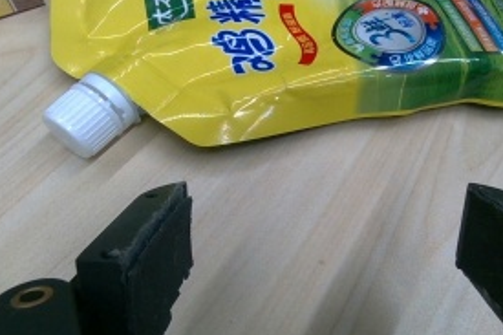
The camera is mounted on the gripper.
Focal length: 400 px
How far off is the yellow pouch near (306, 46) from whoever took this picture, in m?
0.143m
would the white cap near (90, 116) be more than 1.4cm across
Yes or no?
yes
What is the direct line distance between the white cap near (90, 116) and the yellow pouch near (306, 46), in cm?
7.8cm
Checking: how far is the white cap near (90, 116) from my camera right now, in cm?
12.8cm
